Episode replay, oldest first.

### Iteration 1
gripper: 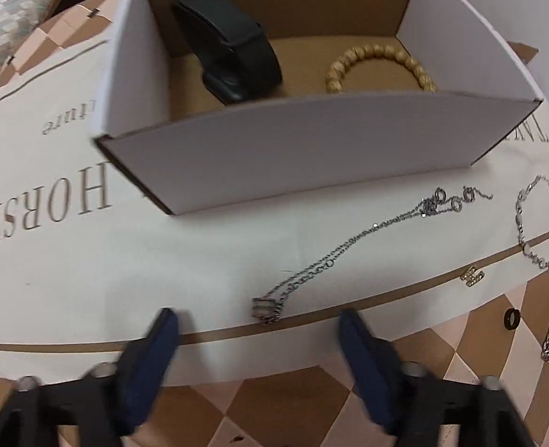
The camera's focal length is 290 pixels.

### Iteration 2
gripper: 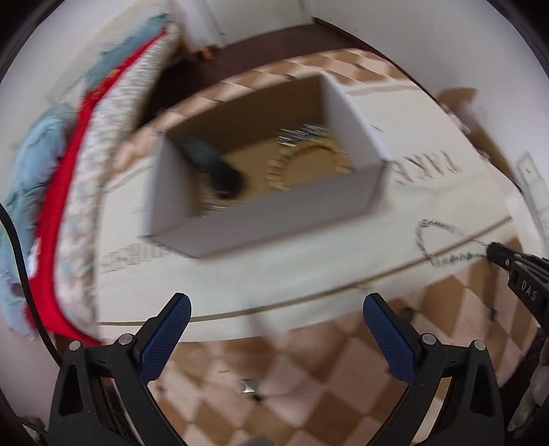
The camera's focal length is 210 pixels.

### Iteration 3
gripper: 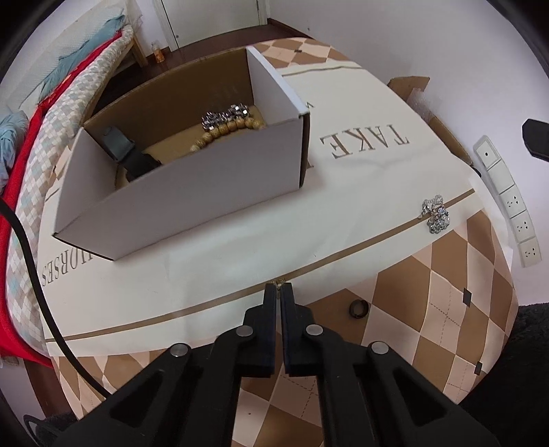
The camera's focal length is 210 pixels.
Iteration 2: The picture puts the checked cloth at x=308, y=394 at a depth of 14 cm.

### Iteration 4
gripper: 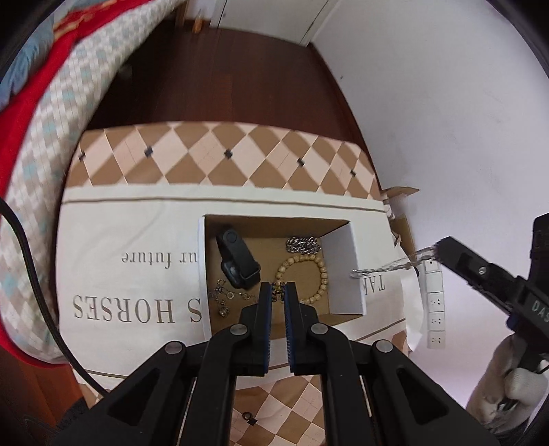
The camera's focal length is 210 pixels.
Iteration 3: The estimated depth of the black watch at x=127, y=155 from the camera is 13 cm.
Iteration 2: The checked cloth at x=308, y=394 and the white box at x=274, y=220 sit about 15 cm from each other.
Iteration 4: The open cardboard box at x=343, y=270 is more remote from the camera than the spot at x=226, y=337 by 19 cm.
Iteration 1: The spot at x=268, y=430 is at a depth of 11 cm.
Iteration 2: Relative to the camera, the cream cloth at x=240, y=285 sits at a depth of 18 cm.
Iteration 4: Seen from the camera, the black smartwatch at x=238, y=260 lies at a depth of 21 cm.
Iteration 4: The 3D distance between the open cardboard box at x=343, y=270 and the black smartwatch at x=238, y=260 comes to 14 cm.
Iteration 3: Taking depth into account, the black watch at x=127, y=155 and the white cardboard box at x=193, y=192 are 8 cm apart.
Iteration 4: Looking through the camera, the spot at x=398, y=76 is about 74 cm away.
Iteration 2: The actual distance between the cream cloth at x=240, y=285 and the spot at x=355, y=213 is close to 12 cm.
